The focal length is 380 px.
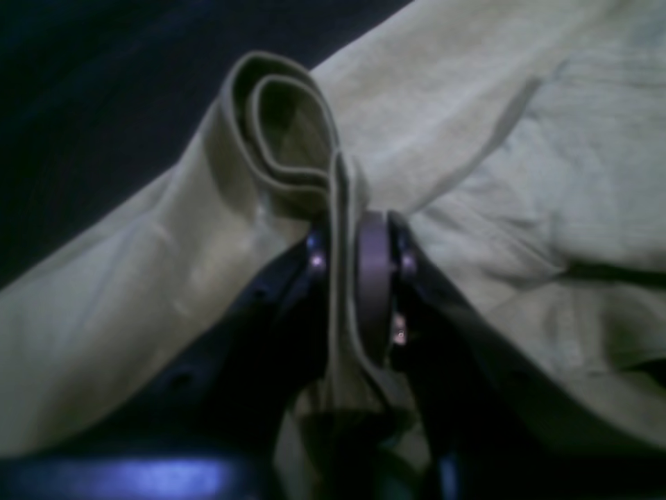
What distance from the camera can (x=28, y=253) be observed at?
0.150 m

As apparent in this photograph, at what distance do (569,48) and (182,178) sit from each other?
15.8 cm

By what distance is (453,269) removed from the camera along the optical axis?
11.7cm

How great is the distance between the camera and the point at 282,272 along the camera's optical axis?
0.093 metres

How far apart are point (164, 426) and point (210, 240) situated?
0.279ft

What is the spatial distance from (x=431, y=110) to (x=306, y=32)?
6.1cm

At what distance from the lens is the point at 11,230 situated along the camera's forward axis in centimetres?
15.3

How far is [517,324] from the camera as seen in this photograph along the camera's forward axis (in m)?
0.123

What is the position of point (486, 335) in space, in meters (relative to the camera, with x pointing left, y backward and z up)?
(-0.029, -0.070, -0.016)

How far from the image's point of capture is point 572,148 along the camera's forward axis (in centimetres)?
12.2

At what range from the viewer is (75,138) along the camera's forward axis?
0.515 ft

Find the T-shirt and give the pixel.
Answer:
(598,173)

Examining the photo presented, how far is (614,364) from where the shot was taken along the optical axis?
121 millimetres

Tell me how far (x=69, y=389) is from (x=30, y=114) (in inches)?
4.43

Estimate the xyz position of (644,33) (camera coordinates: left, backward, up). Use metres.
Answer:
(-0.123, -0.141, 0.086)
